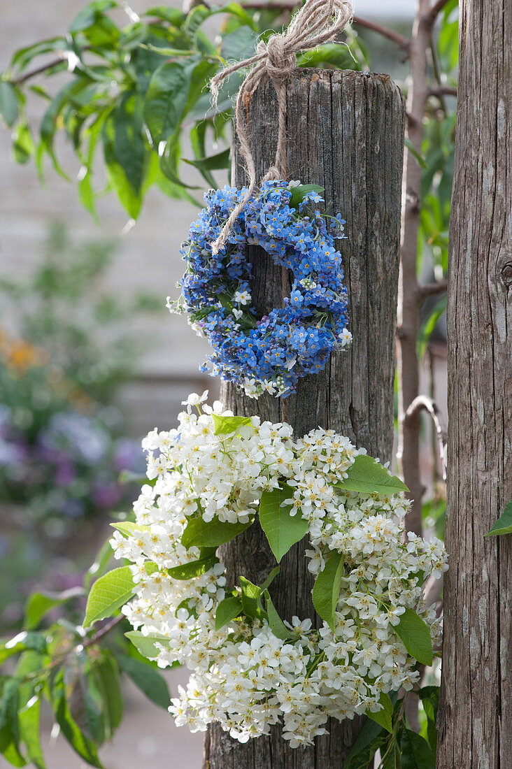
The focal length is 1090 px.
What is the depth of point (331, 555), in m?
0.605
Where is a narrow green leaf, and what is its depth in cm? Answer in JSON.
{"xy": [168, 98], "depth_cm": 72.5}
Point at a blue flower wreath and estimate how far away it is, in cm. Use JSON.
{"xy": [231, 294], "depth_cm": 63.2}
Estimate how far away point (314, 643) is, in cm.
61.7
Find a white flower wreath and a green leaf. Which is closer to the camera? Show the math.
White flower wreath: at (244, 615), depth: about 62.6 cm
Green leaf: at (126, 151), depth: about 83.6 cm
Depths: 62.6 < 83.6
Answer: white flower wreath
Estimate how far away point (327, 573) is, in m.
0.597
